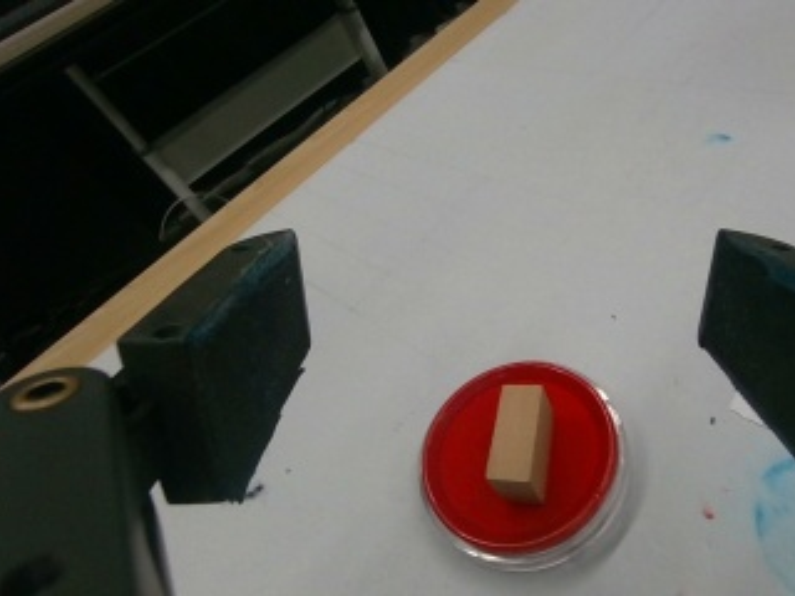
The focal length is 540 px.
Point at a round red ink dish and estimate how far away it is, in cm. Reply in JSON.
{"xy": [517, 537], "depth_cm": 18.2}
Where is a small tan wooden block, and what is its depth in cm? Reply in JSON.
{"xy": [517, 453], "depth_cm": 17.7}
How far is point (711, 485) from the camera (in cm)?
18.6
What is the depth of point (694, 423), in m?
0.20
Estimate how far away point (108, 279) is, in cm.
153.2
